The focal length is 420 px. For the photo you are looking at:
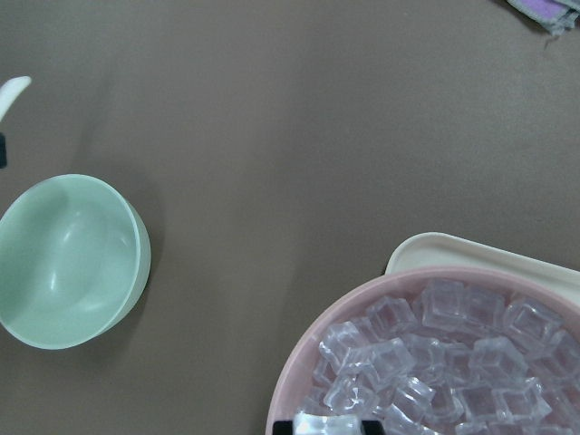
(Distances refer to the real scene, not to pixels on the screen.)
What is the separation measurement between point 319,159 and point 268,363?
0.17 m

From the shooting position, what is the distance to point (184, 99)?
39.7 cm

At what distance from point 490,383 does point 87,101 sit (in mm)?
421

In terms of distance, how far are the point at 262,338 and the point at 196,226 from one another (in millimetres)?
113

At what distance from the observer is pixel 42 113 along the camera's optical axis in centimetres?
42.6

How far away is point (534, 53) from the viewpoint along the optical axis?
0.34m

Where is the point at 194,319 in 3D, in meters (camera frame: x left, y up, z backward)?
(0.081, -0.087, -0.353)

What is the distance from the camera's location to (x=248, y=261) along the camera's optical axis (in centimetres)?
35.4

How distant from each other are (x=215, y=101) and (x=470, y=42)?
0.752 ft

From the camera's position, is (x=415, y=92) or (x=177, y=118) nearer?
(x=415, y=92)

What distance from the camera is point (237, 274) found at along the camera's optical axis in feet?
1.16

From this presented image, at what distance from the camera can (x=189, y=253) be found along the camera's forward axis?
366 millimetres

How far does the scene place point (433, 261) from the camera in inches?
12.60

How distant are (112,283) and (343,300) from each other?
0.23 metres

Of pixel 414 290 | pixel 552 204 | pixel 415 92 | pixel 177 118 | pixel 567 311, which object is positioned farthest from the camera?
pixel 177 118

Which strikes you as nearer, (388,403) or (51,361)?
(388,403)

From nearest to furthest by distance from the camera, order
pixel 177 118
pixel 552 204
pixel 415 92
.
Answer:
pixel 552 204, pixel 415 92, pixel 177 118

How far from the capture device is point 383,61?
36.6cm

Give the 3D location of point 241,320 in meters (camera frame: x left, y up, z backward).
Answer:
(0.041, -0.086, -0.345)

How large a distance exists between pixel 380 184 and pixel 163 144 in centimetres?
20.3

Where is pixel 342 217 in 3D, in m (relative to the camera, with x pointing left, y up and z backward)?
(-0.042, -0.001, -0.346)

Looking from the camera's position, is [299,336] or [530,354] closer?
[530,354]

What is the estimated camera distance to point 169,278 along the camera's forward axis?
36.5 cm
